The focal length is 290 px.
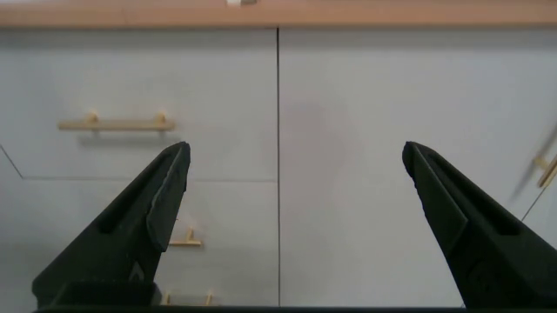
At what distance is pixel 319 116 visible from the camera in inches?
15.70

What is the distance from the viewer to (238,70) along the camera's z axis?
14.19 inches

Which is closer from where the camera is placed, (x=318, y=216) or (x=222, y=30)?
(x=222, y=30)

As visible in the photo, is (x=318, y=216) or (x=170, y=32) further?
(x=318, y=216)

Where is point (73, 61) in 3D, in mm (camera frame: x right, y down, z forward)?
(-249, -114, 346)

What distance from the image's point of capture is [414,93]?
14.95 inches

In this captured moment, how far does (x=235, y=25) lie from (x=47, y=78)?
0.254 metres

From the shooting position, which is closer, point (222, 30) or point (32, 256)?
point (222, 30)

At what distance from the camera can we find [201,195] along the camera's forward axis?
474 mm

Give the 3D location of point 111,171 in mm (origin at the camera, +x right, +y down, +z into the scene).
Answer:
(-262, 27, 451)

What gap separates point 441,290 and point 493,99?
44.2cm

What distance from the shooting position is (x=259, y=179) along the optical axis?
460mm

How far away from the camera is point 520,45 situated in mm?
340

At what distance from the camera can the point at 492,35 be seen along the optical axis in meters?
0.337

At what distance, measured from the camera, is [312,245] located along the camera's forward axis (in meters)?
0.546

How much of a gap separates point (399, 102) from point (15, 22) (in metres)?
0.465

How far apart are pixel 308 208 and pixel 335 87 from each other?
215 mm

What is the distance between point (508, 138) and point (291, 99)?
1.068ft

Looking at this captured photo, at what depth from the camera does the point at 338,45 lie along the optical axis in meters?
0.344

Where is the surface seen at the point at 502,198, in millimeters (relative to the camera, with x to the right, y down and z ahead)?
(379, 74, 473)

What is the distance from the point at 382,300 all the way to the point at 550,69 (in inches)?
20.93
